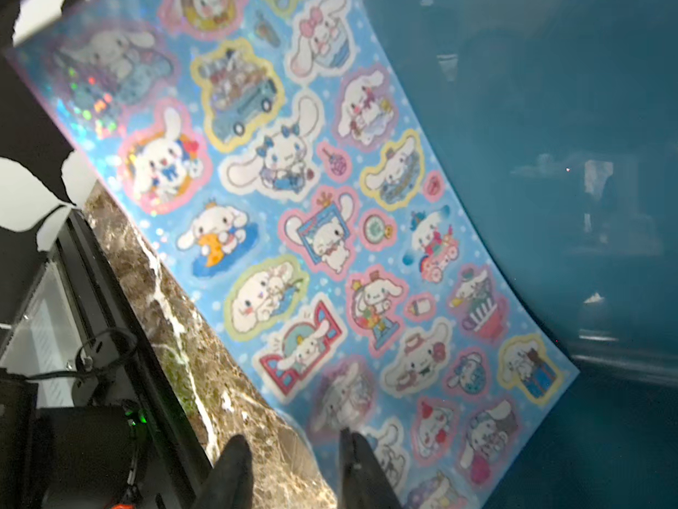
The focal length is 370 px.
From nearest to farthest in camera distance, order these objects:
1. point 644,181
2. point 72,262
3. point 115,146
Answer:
point 115,146 < point 644,181 < point 72,262

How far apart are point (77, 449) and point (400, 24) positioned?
26.5 centimetres

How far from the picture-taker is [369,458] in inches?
3.36

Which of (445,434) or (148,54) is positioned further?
(445,434)

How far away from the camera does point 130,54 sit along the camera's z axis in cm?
7.6

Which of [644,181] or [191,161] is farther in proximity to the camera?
[644,181]

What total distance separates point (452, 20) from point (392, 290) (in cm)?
7.7

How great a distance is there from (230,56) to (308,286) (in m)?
0.062

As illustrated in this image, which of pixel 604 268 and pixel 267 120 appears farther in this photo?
pixel 604 268

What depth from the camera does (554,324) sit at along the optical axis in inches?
5.94

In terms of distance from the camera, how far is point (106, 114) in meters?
0.074

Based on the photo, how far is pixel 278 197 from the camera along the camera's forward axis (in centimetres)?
9.6

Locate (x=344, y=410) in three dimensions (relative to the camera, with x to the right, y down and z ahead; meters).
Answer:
(0.001, 0.044, 0.115)

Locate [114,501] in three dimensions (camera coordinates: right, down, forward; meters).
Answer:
(-0.143, 0.147, 0.224)

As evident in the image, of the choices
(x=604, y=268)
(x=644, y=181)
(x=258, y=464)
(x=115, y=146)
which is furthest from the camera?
(x=258, y=464)

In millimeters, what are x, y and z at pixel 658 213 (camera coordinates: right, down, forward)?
(82, -10, 107)

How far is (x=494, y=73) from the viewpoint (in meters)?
0.106

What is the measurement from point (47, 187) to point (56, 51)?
0.440 meters

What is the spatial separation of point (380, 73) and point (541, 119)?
4.6 centimetres

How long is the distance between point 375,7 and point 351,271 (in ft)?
0.243

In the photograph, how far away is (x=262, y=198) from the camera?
0.306 ft

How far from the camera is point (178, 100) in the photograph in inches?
3.22

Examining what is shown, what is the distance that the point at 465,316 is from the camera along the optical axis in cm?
14.1
